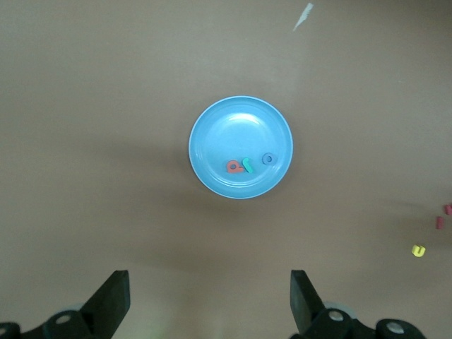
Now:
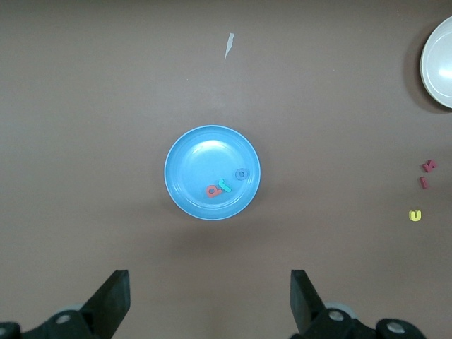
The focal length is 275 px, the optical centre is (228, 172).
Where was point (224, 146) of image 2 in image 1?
[260, 124]
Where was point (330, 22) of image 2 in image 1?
[418, 27]
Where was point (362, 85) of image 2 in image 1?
[422, 107]
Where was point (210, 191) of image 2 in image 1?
[231, 167]
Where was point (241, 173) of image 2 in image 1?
[269, 158]
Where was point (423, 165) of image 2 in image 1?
[446, 206]
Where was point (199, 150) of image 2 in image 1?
[234, 120]
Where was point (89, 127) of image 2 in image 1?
[123, 56]
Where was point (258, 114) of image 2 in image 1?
[306, 102]
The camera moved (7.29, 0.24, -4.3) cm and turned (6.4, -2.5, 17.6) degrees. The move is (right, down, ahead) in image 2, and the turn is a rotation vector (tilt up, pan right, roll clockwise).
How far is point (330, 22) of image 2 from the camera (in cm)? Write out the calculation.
Same point in image 1: (418, 27)
Lens distortion: small
Without the rotation = (418, 27) rotated by (-6.4, 2.5, -17.6) degrees = (377, 11)
Disparity in x = 377 - 330 = 47 px
Pixels from centre = 377 - 228 = 149 px
Depth = (focal length * move right - pixels from centre * move ahead) / disparity = (275 * 7.29 - 149 * (-4.3)) / 47 = (2004.75 - (-640.7)) / 47 = 2645.45 / 47 = 56.3 cm
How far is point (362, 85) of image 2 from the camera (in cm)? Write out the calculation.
Same point in image 1: (422, 107)
Lens distortion: small
Without the rotation = (422, 107) rotated by (-6.4, 2.5, -17.6) degrees = (409, 80)
Disparity in x = 409 - 362 = 47 px
Pixels from centre = 409 - 228 = 181 px
Depth = (focal length * move right - pixels from centre * move ahead) / disparity = (275 * 7.29 - 181 * (-4.3)) / 47 = (2004.75 - (-778.3)) / 47 = 2783.05 / 47 = 59.2 cm
